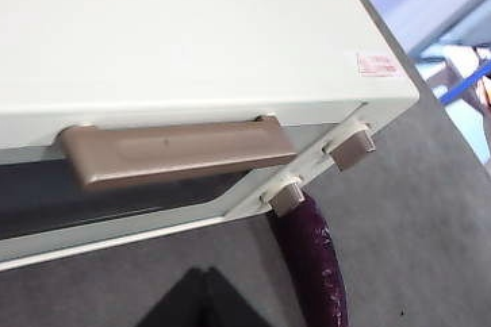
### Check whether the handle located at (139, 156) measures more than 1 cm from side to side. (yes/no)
Yes.

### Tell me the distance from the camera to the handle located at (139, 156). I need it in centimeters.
26.5 cm.

